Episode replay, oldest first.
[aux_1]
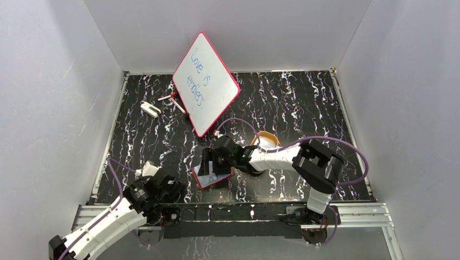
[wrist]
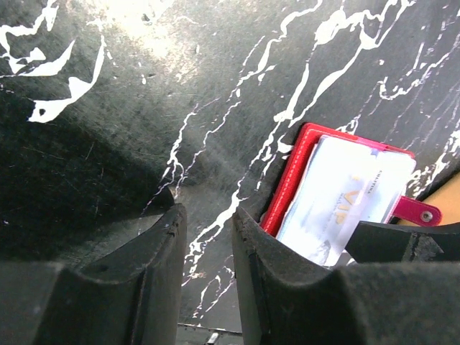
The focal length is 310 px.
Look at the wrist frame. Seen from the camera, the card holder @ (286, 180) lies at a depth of 18.6 centimetres.
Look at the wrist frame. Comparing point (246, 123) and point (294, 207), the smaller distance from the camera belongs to point (246, 123).
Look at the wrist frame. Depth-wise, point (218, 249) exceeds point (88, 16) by 9.1 centimetres.
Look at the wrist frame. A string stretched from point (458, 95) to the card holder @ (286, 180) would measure 20.6 centimetres.
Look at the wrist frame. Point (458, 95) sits 28.2 centimetres from the camera.
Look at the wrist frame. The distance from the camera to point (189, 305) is 19.5 centimetres.
